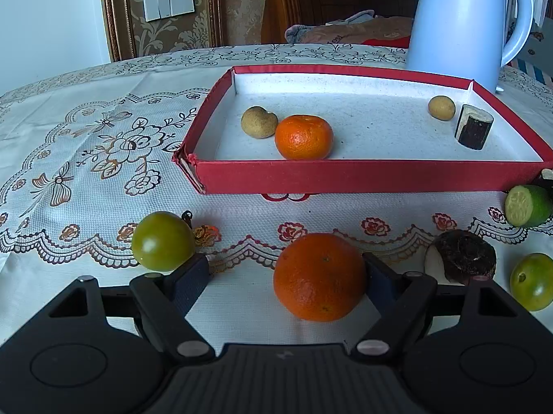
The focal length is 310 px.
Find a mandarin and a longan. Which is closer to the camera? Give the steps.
Mandarin: at (304, 137), depth ≈ 22.3 cm
Longan: at (259, 121), depth ≈ 26.0 cm
Depths: 22.3 < 26.0
Closer to the camera: mandarin
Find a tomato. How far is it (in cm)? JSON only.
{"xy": [162, 240], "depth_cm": 14.9}
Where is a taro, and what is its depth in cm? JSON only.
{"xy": [465, 256], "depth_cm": 14.1}
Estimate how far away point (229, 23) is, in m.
1.065
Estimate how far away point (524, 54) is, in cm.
236.8
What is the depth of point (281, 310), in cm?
14.6
